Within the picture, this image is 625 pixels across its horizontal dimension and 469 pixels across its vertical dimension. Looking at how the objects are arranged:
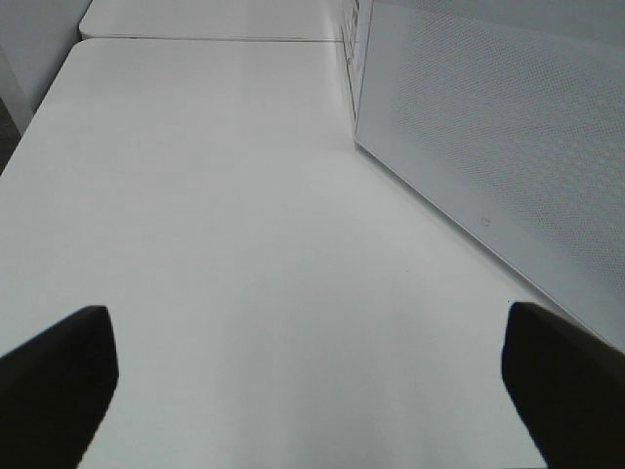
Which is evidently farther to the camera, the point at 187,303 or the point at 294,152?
the point at 294,152

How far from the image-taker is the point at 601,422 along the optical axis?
8.6 centimetres

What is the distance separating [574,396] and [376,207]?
374 millimetres

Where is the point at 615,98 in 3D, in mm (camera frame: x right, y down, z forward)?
(178, -67, 283)

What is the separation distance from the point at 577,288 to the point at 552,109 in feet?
0.473

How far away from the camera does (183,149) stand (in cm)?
51.5

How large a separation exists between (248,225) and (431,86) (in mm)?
201

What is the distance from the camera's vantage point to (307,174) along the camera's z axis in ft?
1.622

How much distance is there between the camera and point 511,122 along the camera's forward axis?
35.1 cm

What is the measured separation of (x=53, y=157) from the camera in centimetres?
50.1

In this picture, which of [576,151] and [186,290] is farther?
[186,290]

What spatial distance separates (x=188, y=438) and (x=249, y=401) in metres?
0.044

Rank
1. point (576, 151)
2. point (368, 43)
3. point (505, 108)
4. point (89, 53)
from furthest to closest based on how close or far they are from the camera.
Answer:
point (89, 53), point (368, 43), point (505, 108), point (576, 151)

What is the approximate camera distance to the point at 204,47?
0.655 m

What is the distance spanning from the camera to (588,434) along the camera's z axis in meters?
0.090

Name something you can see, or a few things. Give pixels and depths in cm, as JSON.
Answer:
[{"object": "microwave door", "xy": [508, 166], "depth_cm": 36.9}]

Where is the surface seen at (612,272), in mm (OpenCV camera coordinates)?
(207, 40, 334)

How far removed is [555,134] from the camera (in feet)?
1.069
